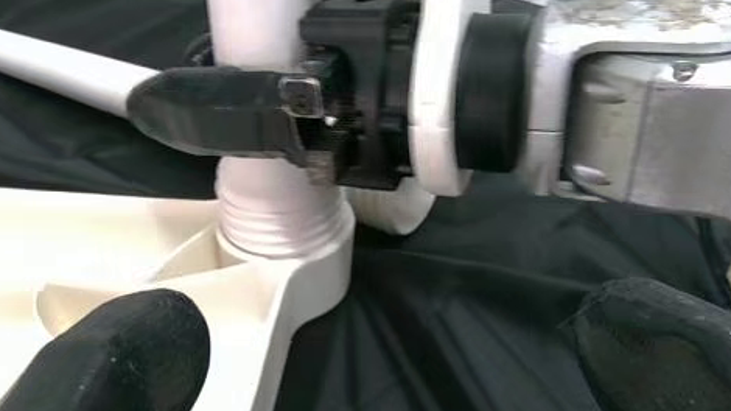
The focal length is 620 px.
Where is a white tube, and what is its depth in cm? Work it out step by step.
Pixel: (94, 80)
Endpoints: (35, 84), (47, 42)
Size in pixels = sqrt((47 - 35)^2 + (84 - 42)^2) = 44 px
True size ≈ 2.3 cm
Distance = focal length * true size / size in pixels = 620 * 2.3 / 44 = 32.4 cm
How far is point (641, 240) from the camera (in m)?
0.28
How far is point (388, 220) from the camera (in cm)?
26.7
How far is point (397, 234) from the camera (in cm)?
27.8
